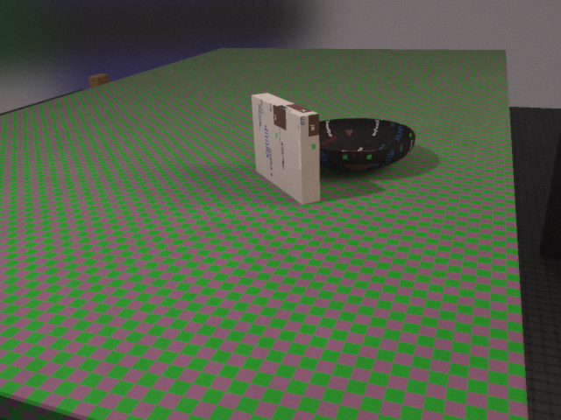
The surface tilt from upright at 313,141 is 0°.
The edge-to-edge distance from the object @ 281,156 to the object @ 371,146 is 31 millimetres.
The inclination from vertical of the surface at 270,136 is 0°.
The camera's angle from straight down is 66°.
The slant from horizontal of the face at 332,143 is 30°.
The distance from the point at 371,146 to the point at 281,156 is 229 millimetres.
